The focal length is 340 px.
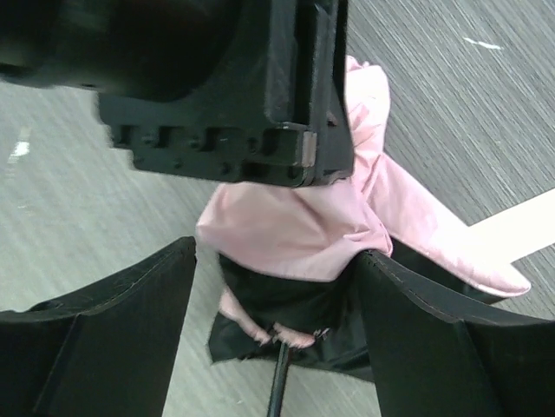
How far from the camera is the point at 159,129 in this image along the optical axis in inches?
4.12

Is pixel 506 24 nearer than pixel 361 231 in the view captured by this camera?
No

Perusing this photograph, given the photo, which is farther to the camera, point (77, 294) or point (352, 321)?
point (352, 321)

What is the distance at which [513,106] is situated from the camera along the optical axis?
0.681 ft

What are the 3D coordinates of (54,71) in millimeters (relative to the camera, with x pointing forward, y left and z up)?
(66, 44, 27)

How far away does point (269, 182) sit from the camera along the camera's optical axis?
103 mm

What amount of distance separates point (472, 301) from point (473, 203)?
143 mm

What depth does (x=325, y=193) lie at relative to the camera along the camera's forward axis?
0.138m

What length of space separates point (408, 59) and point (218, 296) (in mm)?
185

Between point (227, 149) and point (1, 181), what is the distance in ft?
0.616

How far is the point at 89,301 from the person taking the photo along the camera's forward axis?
0.080 meters

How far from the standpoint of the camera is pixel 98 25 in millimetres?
62

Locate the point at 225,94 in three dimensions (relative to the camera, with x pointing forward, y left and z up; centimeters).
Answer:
(8.8, 1.4, 3.0)

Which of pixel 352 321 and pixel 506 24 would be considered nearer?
pixel 352 321

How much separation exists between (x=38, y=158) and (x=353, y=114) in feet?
0.614

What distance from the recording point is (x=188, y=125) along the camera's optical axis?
9.6 centimetres

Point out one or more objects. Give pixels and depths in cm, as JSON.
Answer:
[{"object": "fabric", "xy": [295, 230], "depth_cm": 14.4}, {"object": "thin black shaft", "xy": [279, 387], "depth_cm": 18.8}]

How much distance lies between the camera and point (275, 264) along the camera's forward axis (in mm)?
151
